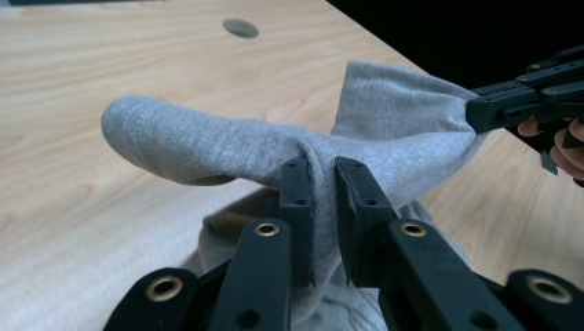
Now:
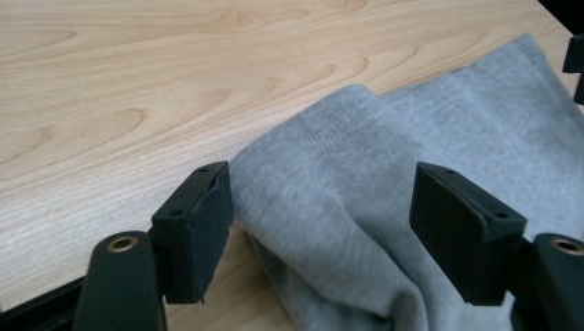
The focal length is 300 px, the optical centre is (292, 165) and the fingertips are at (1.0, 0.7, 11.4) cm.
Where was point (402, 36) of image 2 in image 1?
[291, 92]
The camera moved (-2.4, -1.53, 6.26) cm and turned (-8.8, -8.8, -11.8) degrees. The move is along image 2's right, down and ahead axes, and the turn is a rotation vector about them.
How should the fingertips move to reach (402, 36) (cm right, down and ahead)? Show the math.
In image 1: (291, 92)
Lens distortion: small
With the camera's turn undone = (291, 92) rotated by (8.8, 8.8, 11.8) degrees = (359, 46)
Shift in x = 359 - 402 = -43 px
Pixels from centre = 359 - 292 = 67 px
Depth = (focal length * move right - pixels from centre * move ahead) / shift = (300 * (-2.4) - 67 * 6.26) / (-43) = (-720 - 419.42) / (-43) = -1139.42 / (-43) = 26.5 cm
Right of the camera = (x - centre x) * depth / focal length = (402 - 292) * 26.5 / 300 = 9.7 cm
Down from the camera = (y - centre y) * depth / focal length = (36 - 165) * 26.5 / 300 = -11.4 cm
From the fingertips = (right, down, depth) - fingertips = (9.7, -11.4, 26.5) - (1.0, 0.7, 11.4) = (8.7, -12.1, 15.1) cm
Would closing now pinch that exact spot? no
